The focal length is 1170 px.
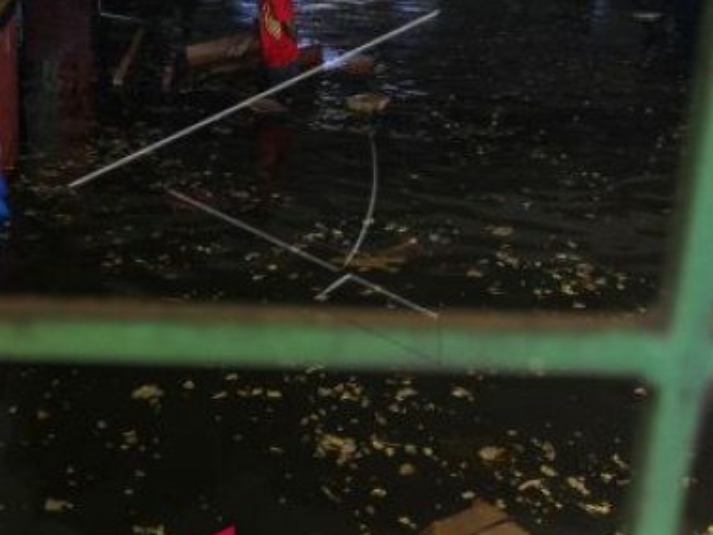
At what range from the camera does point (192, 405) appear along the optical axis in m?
4.50

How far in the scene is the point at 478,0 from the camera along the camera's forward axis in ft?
44.4

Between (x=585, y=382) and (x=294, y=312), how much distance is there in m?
3.95

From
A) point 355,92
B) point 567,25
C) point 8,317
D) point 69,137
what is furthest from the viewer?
point 567,25

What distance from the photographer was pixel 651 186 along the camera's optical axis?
24.4 ft

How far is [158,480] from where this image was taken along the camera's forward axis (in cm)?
403

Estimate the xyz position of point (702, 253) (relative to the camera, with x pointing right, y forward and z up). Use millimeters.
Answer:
(317, 1116, 14)

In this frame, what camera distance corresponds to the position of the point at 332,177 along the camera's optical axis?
719 cm

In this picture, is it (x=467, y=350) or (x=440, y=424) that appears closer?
(x=467, y=350)

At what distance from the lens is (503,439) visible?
177 inches

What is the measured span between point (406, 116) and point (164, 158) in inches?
81.7

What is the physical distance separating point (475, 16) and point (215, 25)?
2.97m

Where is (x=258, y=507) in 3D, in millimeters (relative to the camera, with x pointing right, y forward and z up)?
(-328, 3950, -794)

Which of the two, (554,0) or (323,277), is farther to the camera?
(554,0)

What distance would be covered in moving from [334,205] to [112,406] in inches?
101

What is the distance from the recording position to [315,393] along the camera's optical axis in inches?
183

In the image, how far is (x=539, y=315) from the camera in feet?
3.99

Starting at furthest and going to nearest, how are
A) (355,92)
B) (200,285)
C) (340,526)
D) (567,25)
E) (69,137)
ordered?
(567,25)
(355,92)
(69,137)
(200,285)
(340,526)

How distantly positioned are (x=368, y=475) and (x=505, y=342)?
3.13 meters

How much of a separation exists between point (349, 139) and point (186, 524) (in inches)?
178

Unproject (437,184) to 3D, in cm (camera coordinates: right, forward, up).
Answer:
(49, 720, 51)

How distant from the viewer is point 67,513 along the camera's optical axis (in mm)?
3821

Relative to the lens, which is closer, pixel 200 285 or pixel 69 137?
pixel 200 285
